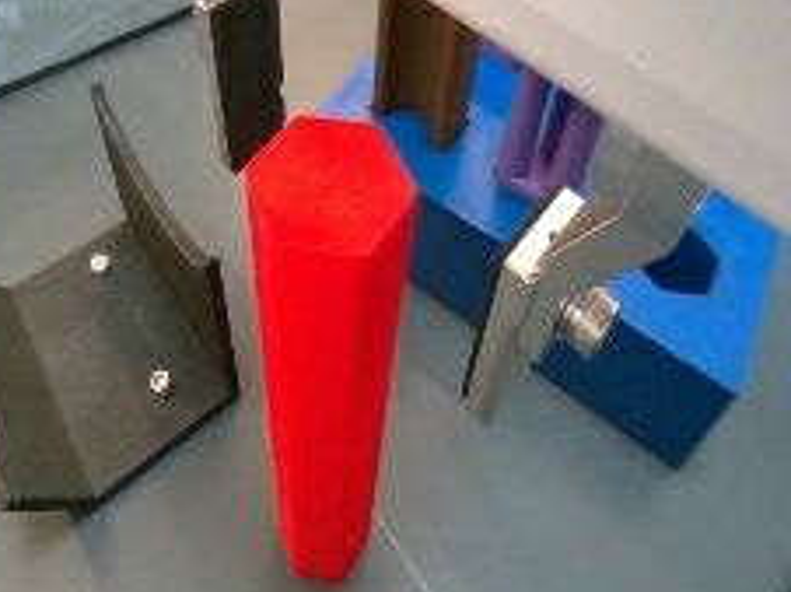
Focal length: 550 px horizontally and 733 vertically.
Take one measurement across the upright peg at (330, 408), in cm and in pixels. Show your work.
Physical size ~ 15.2 cm
Edge pixels: (330, 117), (330, 583)
Size in pixels = 583 - 117 = 466 px
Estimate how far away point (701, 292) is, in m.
0.269
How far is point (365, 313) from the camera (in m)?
0.130
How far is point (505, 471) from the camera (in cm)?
26.3
